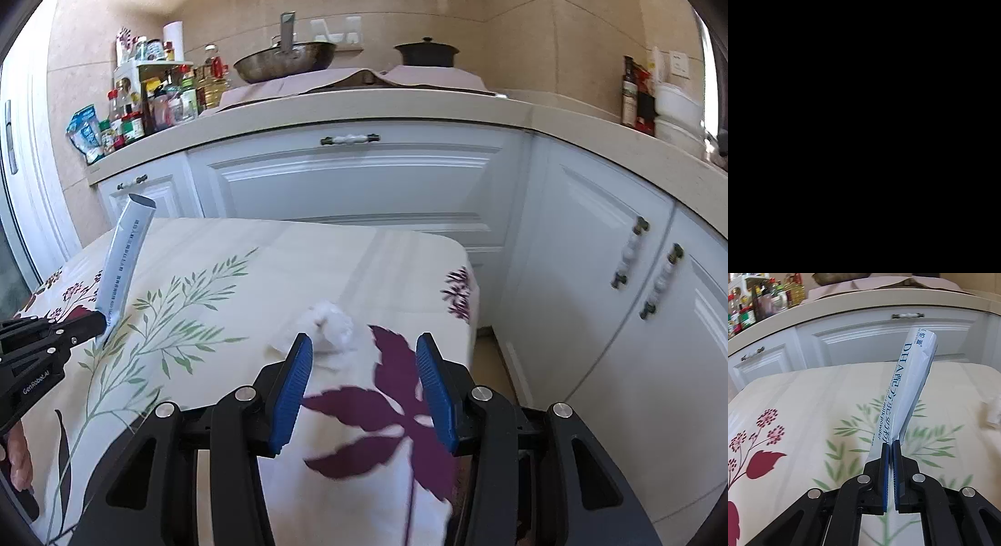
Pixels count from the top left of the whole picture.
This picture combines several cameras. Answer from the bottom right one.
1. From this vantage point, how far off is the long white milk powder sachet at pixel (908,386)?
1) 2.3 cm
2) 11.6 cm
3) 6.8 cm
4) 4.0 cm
2)
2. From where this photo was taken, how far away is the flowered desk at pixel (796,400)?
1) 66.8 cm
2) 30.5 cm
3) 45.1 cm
2)
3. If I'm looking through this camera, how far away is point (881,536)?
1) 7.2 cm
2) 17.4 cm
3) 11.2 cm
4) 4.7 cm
3)
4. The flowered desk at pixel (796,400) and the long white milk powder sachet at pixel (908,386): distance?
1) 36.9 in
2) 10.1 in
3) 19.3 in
2)
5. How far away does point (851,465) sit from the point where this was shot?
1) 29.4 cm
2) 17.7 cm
2)
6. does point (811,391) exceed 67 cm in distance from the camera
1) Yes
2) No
2)
